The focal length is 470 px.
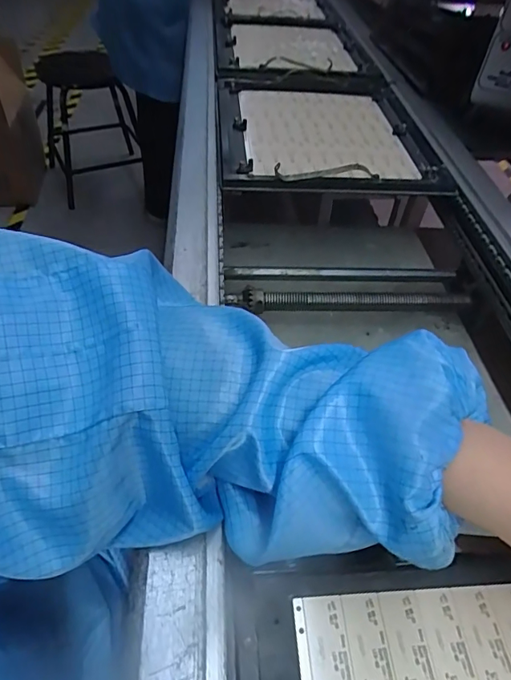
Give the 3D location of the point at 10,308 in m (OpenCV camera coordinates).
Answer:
(-0.113, -0.014, 0.217)

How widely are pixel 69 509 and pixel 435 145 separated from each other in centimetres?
57.8

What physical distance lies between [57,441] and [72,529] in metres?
0.041

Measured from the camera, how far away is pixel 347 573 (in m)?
0.255

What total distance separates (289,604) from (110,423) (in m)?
0.134

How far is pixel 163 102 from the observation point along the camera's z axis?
146.9 cm

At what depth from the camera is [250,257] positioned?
627mm

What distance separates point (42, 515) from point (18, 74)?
1899 millimetres

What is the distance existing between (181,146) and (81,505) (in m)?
0.464

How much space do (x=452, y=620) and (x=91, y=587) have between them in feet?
1.039

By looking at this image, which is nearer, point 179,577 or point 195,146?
point 179,577

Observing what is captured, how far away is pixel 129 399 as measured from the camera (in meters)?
0.211

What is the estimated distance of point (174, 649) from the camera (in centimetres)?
22.0

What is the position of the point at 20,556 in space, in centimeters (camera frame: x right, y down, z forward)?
(-10.5, 9.7, 21.2)

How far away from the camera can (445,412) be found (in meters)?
0.201

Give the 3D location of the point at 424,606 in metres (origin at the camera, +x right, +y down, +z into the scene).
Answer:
(0.089, 0.140, 0.246)

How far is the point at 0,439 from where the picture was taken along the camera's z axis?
0.205 meters

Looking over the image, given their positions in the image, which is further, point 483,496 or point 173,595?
point 173,595

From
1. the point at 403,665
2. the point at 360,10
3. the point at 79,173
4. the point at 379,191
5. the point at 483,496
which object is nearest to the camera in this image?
the point at 483,496

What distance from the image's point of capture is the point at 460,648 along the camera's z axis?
0.770 ft

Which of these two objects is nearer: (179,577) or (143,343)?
(143,343)

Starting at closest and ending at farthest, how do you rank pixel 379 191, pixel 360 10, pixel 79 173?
pixel 379 191 → pixel 360 10 → pixel 79 173

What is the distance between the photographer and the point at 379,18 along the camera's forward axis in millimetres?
945
